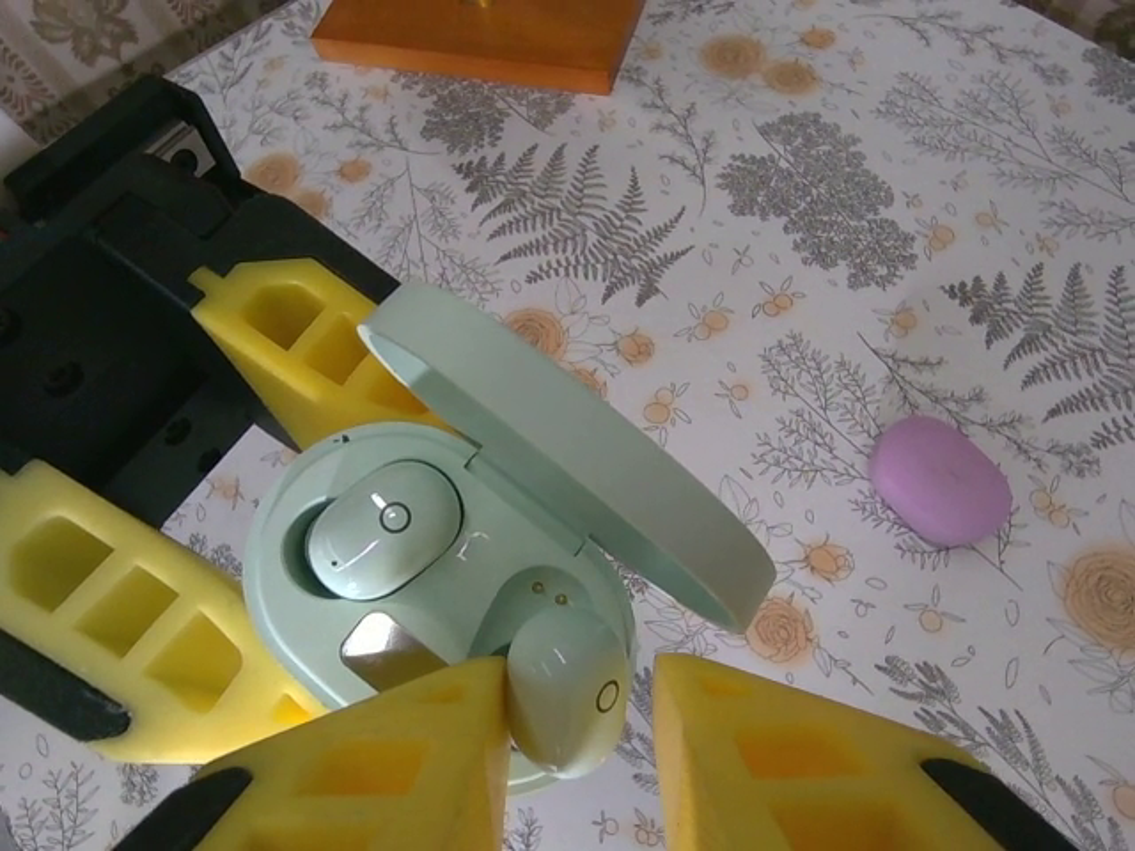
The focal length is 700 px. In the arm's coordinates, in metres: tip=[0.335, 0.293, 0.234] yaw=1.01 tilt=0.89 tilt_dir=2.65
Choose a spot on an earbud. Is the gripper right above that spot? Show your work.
Earbud: at (564, 679)
Spot straight below the gripper: (581, 688)
Offset right in the image ~ -0.001 m
Offset up in the image ~ -0.001 m
Image right, in the arm's axes = (cos(yaw), sin(yaw)) = (cos(1.01), sin(1.01)) = (0.532, 0.847)
Image up, in the arm's axes = (-sin(yaw), cos(yaw)) = (-0.847, 0.532)
Move = offset right * image right + offset up * image up = -0.001 * (0.532, 0.847) + (-0.001) * (-0.847, 0.532) = (0.000, -0.001) m
New position = tip + move = (0.335, 0.293) + (0.000, -0.001) = (0.335, 0.292) m
Length of the move = sqrt(0.000**2 + (-0.001)**2) = 0.001 m
Lined up (within 0.02 m)? 0.001 < 0.02, so yes
